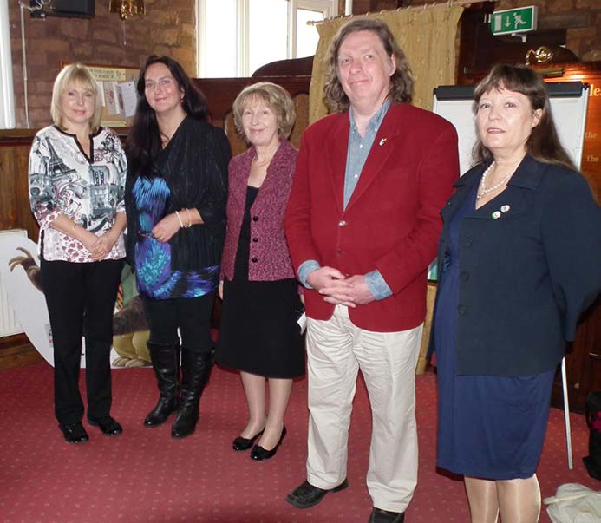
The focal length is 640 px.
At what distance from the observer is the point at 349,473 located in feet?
8.37

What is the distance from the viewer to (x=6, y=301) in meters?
3.61

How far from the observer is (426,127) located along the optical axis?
6.20ft

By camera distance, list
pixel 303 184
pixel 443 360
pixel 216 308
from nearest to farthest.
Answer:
pixel 443 360, pixel 303 184, pixel 216 308

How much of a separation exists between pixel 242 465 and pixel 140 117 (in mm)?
1486

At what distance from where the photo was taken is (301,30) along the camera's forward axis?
22.1 feet

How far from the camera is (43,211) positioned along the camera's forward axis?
2.53m

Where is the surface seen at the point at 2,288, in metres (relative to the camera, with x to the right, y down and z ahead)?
(-1.67, 0.15, 3.56)

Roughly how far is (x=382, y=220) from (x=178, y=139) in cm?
107

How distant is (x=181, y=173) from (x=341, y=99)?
79cm

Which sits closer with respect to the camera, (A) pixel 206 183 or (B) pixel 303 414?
(A) pixel 206 183

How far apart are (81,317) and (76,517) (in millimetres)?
816

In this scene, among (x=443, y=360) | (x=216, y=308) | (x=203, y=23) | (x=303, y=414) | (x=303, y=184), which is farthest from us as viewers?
(x=203, y=23)

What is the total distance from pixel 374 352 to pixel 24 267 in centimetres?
233

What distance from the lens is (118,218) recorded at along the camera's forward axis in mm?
2682

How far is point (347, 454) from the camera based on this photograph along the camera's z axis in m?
2.54

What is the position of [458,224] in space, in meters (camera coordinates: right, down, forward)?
(0.42, -0.10, 1.71)

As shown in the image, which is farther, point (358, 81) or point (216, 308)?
point (216, 308)

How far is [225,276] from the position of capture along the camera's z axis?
8.39 feet

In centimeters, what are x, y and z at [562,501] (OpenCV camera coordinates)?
(94, 87, 230)

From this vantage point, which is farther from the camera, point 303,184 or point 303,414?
point 303,414

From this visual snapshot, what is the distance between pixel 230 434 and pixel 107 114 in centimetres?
251

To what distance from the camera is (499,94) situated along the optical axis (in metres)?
1.63
